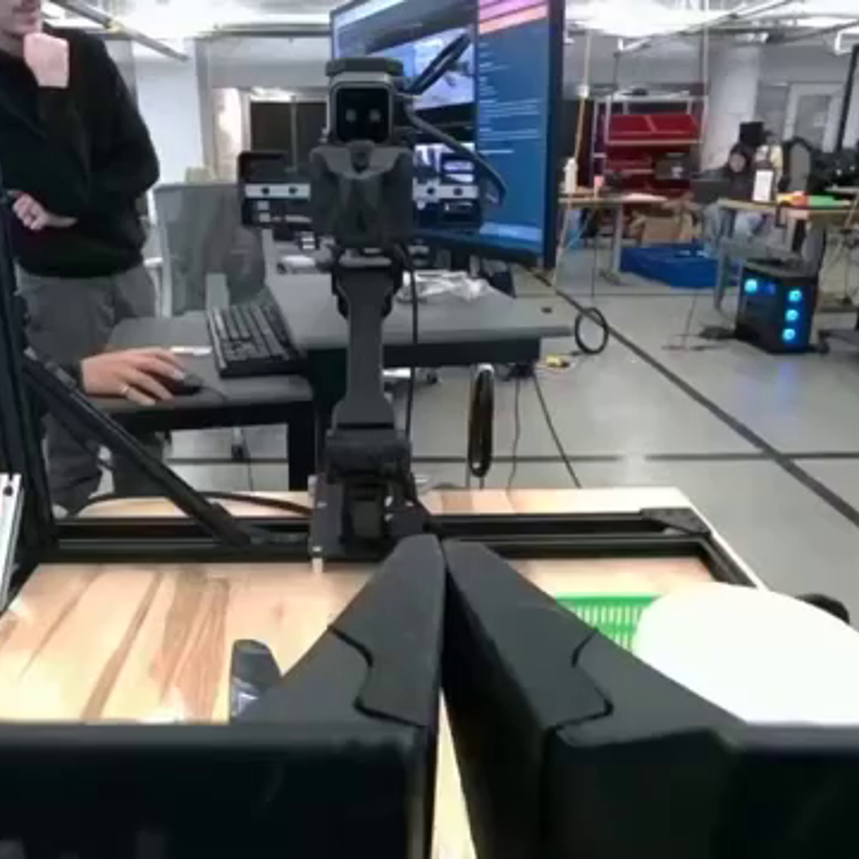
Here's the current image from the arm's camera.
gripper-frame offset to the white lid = right: 16.4 cm, then down: 15.9 cm, then forward: 20.2 cm
